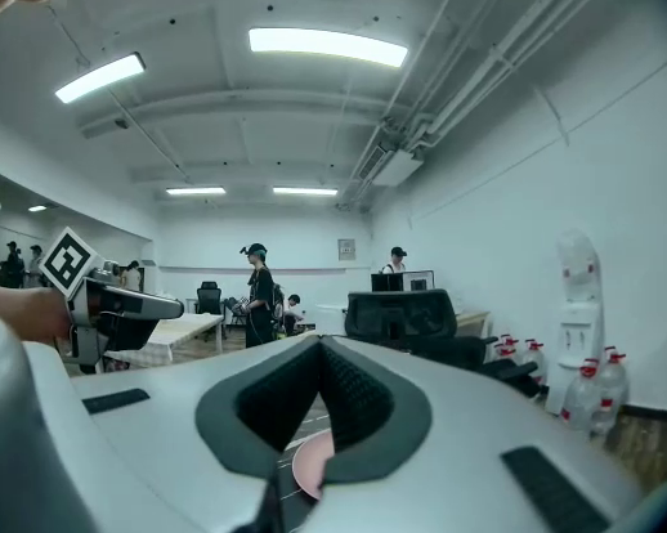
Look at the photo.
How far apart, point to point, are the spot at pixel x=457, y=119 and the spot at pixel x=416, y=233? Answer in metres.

1.883

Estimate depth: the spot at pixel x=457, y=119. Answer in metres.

1.530

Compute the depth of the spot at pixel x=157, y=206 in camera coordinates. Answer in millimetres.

3950

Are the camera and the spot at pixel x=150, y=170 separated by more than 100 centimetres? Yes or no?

yes

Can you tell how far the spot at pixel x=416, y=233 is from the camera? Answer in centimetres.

314.6

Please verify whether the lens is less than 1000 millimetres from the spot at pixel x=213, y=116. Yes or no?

no

